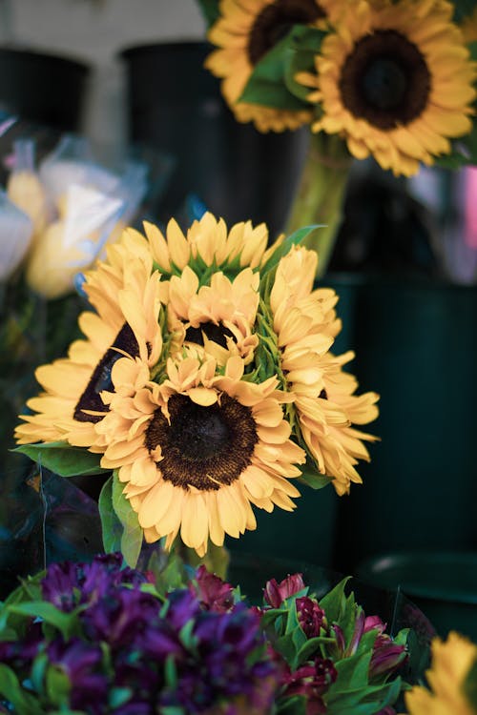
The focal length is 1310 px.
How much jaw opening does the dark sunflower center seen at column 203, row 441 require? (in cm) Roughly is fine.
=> 8
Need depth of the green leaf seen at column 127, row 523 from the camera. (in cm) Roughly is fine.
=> 90
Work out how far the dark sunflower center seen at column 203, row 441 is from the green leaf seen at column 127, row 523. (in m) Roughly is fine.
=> 0.08
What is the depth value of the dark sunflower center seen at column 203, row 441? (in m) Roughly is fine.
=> 0.92
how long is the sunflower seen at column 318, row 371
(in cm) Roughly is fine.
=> 17
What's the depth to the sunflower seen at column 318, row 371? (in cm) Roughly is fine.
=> 90
